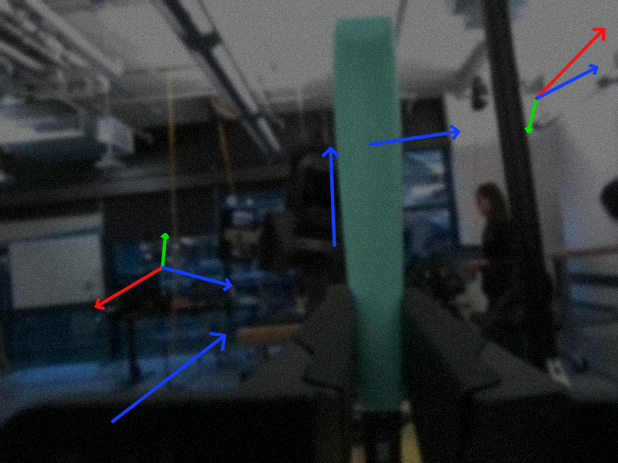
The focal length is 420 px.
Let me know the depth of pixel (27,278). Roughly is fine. 4.8m
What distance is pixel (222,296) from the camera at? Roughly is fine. 4.3m
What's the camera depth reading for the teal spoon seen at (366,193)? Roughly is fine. 0.1m
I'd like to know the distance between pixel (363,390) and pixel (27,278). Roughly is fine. 5.6m
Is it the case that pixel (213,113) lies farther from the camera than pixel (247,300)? yes
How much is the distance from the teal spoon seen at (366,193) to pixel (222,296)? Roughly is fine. 4.3m
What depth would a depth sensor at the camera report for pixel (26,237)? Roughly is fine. 4.8m
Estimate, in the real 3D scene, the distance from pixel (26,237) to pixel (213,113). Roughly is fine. 2.5m
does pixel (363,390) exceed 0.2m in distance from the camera no
